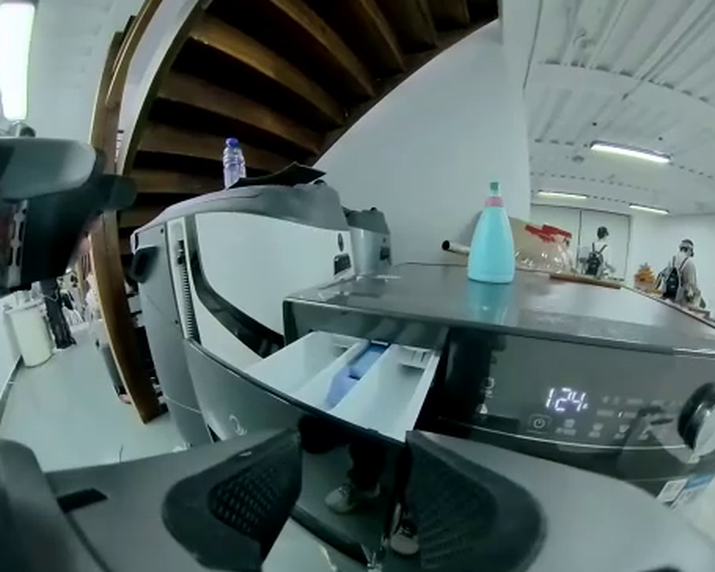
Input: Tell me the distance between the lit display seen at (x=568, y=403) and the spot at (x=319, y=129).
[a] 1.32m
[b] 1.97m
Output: b
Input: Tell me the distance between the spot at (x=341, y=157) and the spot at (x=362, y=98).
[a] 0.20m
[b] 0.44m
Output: b
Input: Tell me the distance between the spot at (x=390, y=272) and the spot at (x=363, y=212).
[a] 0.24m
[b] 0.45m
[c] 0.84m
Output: c
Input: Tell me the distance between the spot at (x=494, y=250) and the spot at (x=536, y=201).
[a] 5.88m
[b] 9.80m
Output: a
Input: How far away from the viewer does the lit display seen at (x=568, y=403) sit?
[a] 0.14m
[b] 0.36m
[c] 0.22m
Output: a
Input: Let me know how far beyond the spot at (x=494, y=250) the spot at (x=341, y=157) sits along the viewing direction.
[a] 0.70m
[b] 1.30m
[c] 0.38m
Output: b
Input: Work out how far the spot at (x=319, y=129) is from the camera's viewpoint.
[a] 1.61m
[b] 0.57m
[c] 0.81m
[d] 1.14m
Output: a
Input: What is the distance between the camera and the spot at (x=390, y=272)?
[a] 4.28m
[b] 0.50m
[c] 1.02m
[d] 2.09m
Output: b
